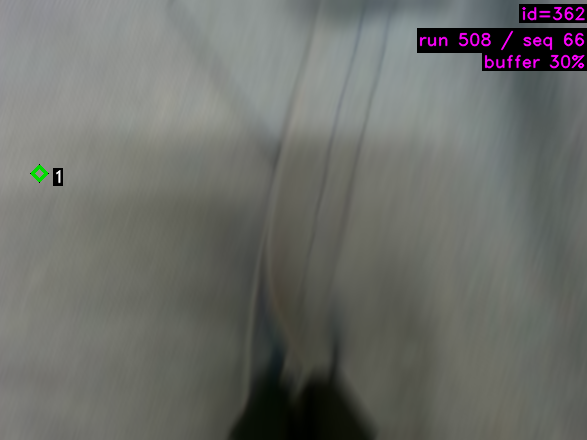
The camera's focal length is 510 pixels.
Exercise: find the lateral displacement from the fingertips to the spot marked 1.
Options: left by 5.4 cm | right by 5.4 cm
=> left by 5.4 cm
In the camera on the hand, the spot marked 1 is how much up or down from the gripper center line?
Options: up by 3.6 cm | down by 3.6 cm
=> up by 3.6 cm
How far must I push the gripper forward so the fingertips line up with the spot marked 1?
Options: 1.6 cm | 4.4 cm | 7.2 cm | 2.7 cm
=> 2.7 cm
